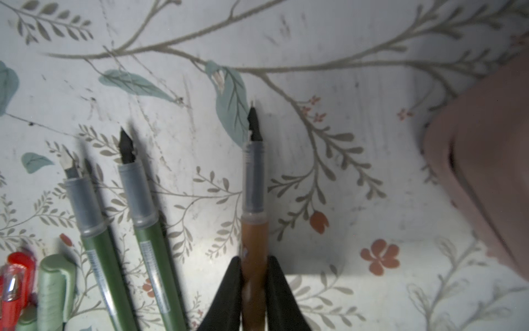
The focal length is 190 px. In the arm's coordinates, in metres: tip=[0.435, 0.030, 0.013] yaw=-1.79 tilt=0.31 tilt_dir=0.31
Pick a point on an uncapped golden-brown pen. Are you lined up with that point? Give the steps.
Uncapped golden-brown pen: pixel (254, 226)
Spot straight below the gripper: (257, 268)
Error right in the picture: about 0.001 m
Error up in the picture: about 0.029 m
Picture right, in the arm's axes = (cos(yaw), sin(yaw)) = (cos(-1.79), sin(-1.79)) = (-0.217, -0.976)
Picture up, in the arm's axes = (-sin(yaw), cos(yaw)) = (0.976, -0.217)
Move = error right * picture right + error up * picture up = 0.001 * (-0.217, -0.976) + 0.029 * (0.976, -0.217) = (0.028, -0.007) m
New position = tip + move = (0.435, 0.030) + (0.028, -0.007) = (0.463, 0.023) m
Distance to move = sqrt(0.028^2 + (-0.007)^2) = 0.029 m
Lined up (within 0.02 m)? 0.029 >= 0.02, so no
